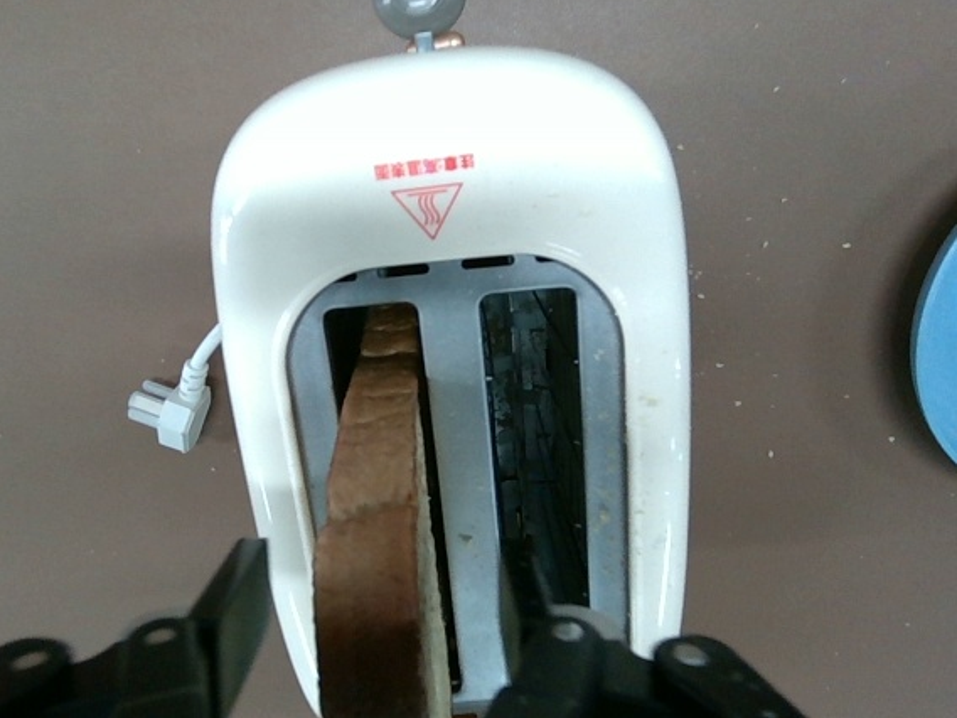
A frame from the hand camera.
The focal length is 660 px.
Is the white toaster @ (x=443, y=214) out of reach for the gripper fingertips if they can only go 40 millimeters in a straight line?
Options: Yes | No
Yes
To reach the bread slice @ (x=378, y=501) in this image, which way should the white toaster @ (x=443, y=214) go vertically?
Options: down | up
down
